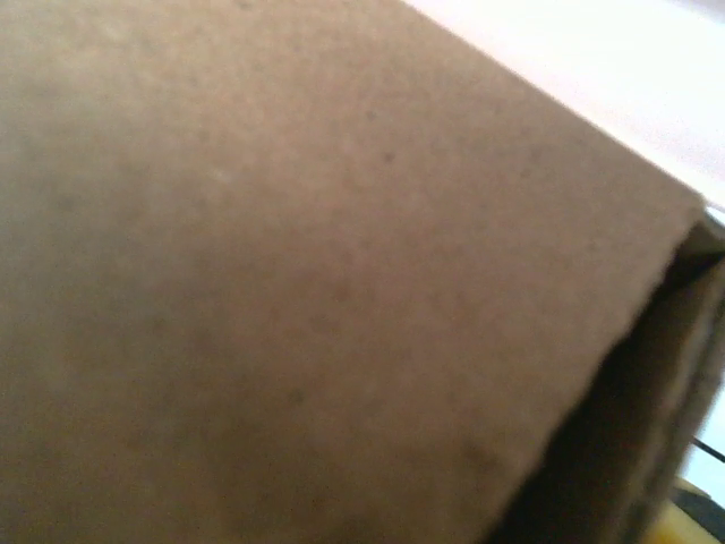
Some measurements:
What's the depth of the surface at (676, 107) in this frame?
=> 325 mm
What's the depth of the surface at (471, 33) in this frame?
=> 371 mm
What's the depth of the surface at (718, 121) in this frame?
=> 318 mm
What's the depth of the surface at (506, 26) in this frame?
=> 355 mm
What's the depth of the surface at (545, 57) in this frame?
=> 352 mm
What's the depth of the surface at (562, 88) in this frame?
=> 358 mm
